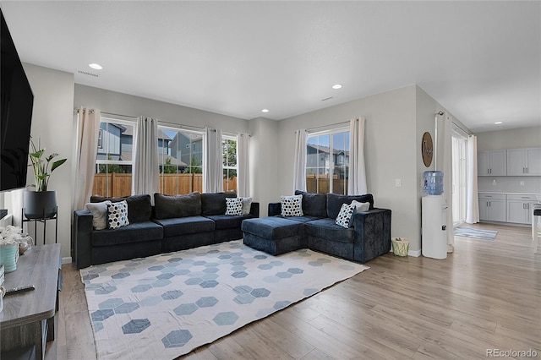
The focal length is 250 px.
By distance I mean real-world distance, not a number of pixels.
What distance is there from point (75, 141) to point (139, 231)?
1747 millimetres

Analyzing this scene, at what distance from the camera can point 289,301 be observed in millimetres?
2428

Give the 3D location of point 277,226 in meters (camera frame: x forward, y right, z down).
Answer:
(3.87, 0.11, 0.72)

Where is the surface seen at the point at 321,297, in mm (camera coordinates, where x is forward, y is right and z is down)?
(2531, 515, 1186)

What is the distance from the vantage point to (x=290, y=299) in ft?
8.07

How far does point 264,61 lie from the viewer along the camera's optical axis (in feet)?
10.2

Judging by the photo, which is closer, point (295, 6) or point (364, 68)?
point (295, 6)

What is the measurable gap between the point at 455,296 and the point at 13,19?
5.02 meters

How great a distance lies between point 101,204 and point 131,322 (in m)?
2.12

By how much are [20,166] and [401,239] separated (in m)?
4.57

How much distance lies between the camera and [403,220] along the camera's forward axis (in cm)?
403

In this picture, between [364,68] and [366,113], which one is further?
[366,113]

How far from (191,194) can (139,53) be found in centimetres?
260

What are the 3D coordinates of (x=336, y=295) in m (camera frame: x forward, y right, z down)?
(2.59, 0.68, 1.19)

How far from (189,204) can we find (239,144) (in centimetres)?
192

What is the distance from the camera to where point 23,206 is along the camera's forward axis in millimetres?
3039

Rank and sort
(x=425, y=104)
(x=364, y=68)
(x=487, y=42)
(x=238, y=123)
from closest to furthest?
(x=487, y=42)
(x=364, y=68)
(x=425, y=104)
(x=238, y=123)

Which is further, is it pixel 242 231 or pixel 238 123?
pixel 238 123

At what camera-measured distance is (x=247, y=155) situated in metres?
5.95

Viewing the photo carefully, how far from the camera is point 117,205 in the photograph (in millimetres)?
3609

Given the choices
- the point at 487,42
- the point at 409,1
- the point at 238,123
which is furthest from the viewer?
the point at 238,123

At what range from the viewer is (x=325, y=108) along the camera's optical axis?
520 centimetres

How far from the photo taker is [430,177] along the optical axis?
156 inches
